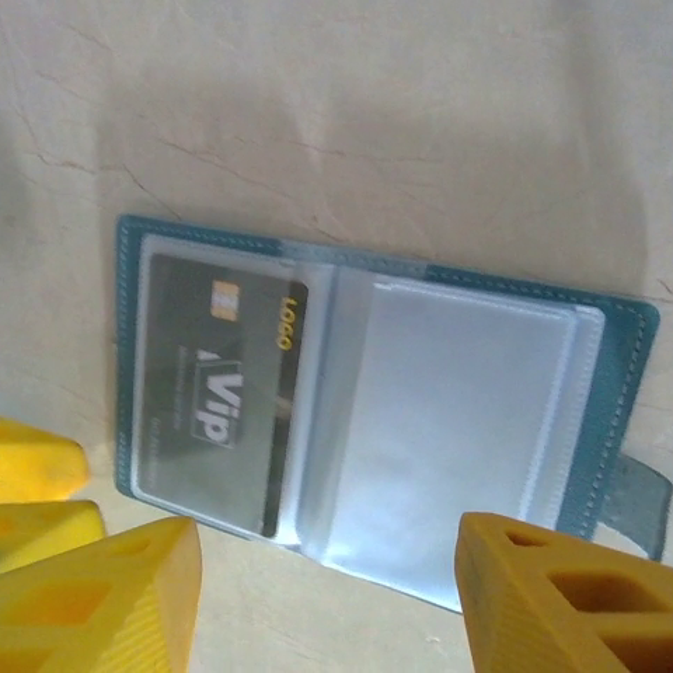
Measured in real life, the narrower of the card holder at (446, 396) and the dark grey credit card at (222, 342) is the dark grey credit card.
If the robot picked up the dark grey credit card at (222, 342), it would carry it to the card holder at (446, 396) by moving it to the right in the frame.
